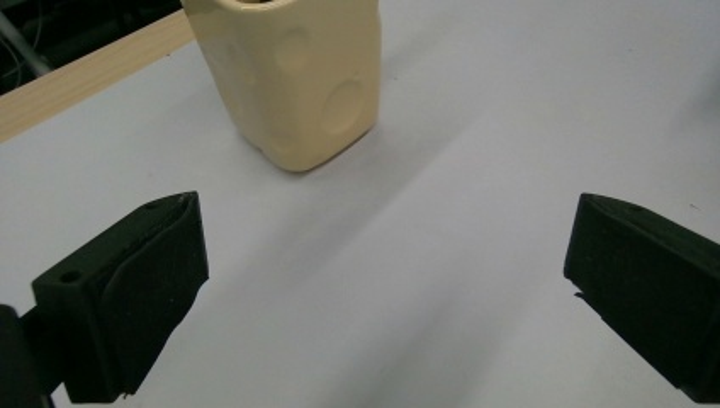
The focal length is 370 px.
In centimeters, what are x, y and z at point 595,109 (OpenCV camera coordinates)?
(16.7, -6.7, 26.0)

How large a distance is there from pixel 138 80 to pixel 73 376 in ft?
0.978

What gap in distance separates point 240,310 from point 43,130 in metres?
0.217

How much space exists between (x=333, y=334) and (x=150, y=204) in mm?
119

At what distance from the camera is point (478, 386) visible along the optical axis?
0.541ft

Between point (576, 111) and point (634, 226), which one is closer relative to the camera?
point (634, 226)

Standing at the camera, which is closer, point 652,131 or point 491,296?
point 491,296

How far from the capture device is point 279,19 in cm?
14.8

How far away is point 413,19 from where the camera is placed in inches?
12.96

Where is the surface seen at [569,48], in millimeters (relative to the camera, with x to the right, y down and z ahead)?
(172, -128, 301)

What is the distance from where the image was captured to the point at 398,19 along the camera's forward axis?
0.330 metres

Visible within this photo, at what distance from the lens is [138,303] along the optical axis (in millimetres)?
67

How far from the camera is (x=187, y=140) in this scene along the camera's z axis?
0.255m

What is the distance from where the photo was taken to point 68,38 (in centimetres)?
148.3

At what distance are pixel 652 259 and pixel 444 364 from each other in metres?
0.120

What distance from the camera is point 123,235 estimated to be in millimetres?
71

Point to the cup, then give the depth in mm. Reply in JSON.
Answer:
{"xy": [298, 80], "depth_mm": 174}

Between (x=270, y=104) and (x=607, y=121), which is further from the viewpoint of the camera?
(x=607, y=121)
